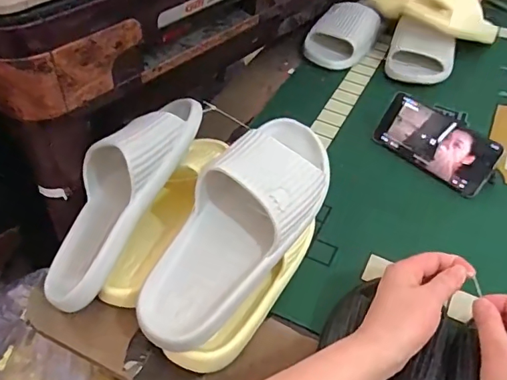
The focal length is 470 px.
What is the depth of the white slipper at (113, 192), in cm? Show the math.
Edges: (180, 99), (52, 305)
Real size across the line of sight ~ 25.7 cm
Apparent size = sqrt((180 - 52)**2 + (305 - 99)**2) = 243 px
Distance = focal length * real size / apparent size = 470 * 25.7 / 243 = 49.7 cm
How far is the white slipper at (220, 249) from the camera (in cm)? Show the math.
Edges: (310, 129), (143, 334)
Real size across the line of sight ~ 25.4 cm
Apparent size = sqrt((310 - 143)**2 + (334 - 129)**2) = 264 px
Distance = focal length * real size / apparent size = 470 * 25.4 / 264 = 45.2 cm
